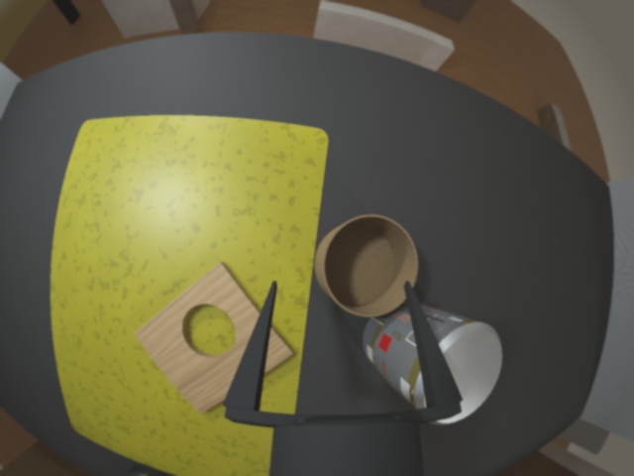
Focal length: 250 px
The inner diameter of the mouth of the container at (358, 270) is 7.3 centimetres.
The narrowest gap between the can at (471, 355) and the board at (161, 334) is 6.5 centimetres.
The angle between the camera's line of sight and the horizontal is 81 degrees.
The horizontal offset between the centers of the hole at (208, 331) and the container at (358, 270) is 14.6 centimetres.
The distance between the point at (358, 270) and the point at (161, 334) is 19.1 centimetres.
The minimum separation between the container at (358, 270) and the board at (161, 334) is 5.6 centimetres.
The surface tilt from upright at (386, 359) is 0 degrees.
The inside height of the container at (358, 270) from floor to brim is 4.1 centimetres.
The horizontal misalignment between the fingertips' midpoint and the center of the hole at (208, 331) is 11.4 centimetres.
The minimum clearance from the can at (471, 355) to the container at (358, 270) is 0.9 centimetres.
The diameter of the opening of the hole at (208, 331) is 5.1 centimetres.
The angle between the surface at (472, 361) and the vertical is 90 degrees.
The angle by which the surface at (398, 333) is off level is 90 degrees.
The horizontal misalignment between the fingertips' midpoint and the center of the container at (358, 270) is 3.2 centimetres.
